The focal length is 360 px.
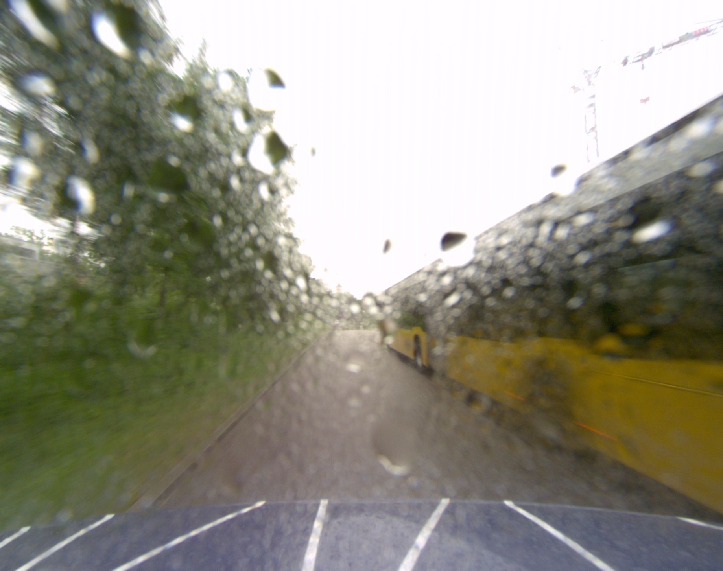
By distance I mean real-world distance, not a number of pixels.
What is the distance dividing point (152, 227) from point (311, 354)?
11.1 meters

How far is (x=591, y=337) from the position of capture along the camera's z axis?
610 cm

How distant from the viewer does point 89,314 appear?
8.15 meters

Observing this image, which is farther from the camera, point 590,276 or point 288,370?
point 288,370

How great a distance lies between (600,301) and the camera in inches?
263

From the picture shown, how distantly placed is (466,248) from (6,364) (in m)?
7.72

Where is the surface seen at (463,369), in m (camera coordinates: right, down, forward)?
(1.71, 1.46, 6.29)

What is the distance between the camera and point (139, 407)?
204 inches

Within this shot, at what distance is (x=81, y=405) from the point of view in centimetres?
501

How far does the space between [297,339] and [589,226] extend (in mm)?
21857

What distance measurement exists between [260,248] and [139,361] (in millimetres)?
4455

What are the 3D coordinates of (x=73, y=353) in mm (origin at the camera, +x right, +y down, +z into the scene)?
(-5439, 1258, 6099)

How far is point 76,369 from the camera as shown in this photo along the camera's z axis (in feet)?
21.2

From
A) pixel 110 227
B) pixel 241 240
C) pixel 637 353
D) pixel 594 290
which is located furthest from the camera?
pixel 241 240

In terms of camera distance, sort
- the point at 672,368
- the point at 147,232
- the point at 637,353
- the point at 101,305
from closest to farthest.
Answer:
the point at 672,368 < the point at 637,353 < the point at 147,232 < the point at 101,305

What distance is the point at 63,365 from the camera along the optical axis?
600cm

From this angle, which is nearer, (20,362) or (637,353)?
(637,353)

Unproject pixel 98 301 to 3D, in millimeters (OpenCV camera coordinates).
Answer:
(-7118, 426, 8948)

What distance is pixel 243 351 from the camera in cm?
1298

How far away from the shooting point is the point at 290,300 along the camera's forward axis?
23.9m

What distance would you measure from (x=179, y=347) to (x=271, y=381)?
4.12 metres

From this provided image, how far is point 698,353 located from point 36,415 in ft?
20.9
